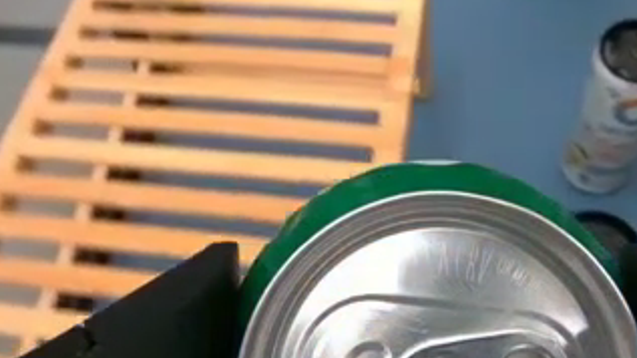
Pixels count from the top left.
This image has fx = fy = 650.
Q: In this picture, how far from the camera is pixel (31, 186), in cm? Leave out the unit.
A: 40.4
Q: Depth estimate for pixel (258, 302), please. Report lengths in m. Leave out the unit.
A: 0.088
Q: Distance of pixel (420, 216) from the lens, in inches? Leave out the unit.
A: 3.5
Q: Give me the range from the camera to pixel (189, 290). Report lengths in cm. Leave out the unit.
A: 8.7
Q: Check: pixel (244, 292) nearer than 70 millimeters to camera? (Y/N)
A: N.
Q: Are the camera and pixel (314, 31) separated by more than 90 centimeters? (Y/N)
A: N.
